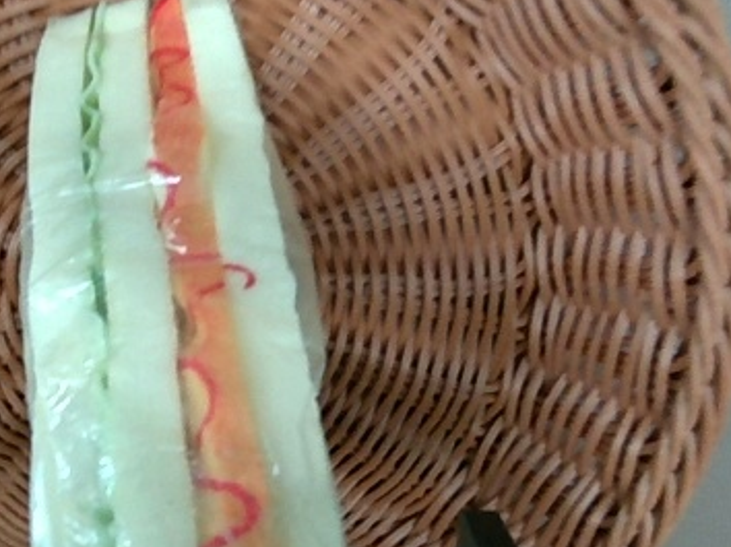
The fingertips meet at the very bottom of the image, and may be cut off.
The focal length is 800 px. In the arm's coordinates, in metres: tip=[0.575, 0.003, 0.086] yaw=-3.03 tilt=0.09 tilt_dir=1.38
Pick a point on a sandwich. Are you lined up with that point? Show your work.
Sandwich: at (174, 382)
Where the gripper would land: (227, 523)
Error right in the picture: about -0.006 m
Error up in the picture: about 0.040 m
Picture right, in the arm's axes = (cos(yaw), sin(yaw)) = (cos(-3.03), sin(-3.03)) = (-0.994, -0.111)
Picture up, in the arm's axes = (-sin(yaw), cos(yaw)) = (0.111, -0.994)
Move = error right * picture right + error up * picture up = -0.006 * (-0.994, -0.111) + 0.040 * (0.111, -0.994) = (0.010, -0.039) m
Target = tip + move = (0.575, 0.003) + (0.010, -0.039) = (0.585, -0.036) m
Distance to move = sqrt(0.010^2 + (-0.039)^2) = 0.040 m
Lined up (within 0.02 m)? 0.040 >= 0.02, so no
